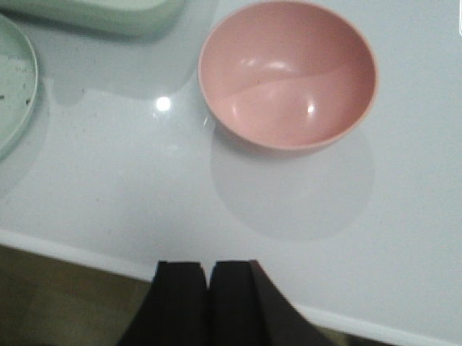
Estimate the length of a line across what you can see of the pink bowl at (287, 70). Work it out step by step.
Real size ~ 13.8 cm
Edge pixels: (199, 75), (375, 75)
Size in the image = 375 - 199 = 176 px
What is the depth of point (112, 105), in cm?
35.8
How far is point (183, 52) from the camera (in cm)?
37.9
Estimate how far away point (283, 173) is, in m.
0.33
